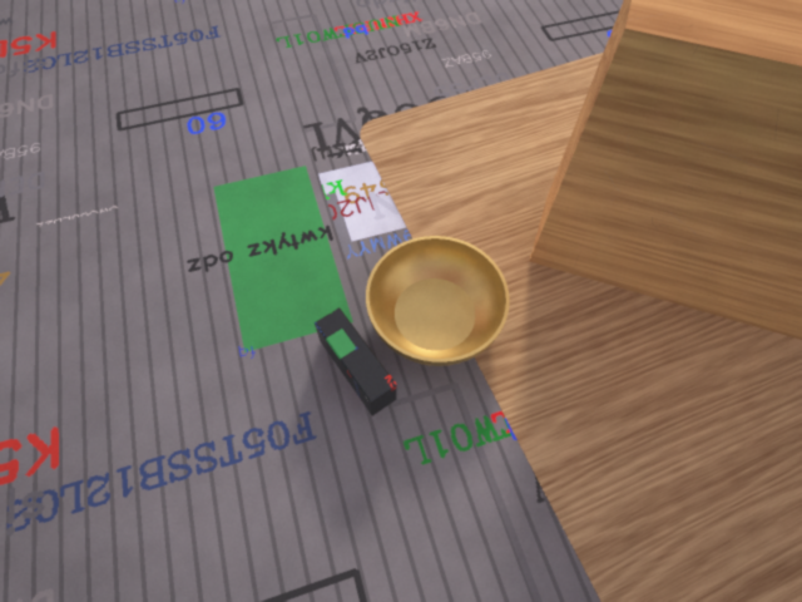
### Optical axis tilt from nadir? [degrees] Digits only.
28

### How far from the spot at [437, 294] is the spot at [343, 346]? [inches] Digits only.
3

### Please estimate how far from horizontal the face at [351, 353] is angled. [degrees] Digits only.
0

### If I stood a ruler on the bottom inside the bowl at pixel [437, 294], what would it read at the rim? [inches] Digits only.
1

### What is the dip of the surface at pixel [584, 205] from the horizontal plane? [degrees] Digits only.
90

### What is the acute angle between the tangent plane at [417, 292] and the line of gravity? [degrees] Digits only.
90

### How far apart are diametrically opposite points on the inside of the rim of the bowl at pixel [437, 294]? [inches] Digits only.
3

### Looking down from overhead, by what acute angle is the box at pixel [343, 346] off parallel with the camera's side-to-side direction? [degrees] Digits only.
54

